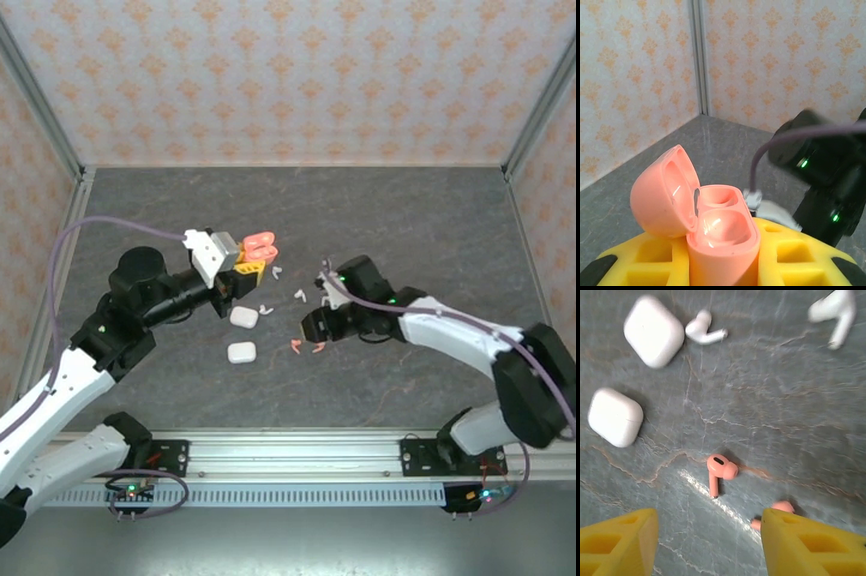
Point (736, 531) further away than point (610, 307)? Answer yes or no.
no
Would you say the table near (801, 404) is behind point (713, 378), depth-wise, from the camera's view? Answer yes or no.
no
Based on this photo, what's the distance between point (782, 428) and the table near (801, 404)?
about 1.9cm
